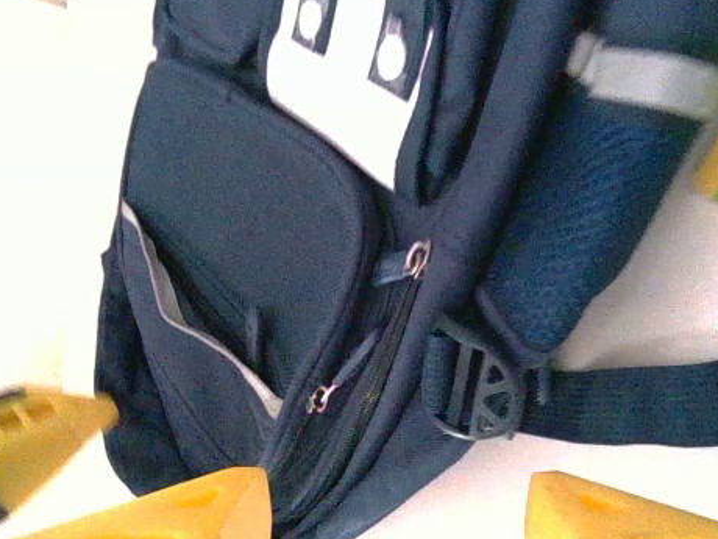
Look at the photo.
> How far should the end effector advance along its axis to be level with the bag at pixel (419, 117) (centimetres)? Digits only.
13.0
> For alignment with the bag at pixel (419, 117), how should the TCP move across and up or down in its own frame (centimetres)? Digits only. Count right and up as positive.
[0.7, 3.0]
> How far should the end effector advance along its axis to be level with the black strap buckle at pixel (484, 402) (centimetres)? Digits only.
7.3
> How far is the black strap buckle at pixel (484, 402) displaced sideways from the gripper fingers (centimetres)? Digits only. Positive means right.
2.5
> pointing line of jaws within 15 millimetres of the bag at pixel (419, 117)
no
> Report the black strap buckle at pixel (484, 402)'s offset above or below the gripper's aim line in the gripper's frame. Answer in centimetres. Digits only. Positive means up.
-3.9
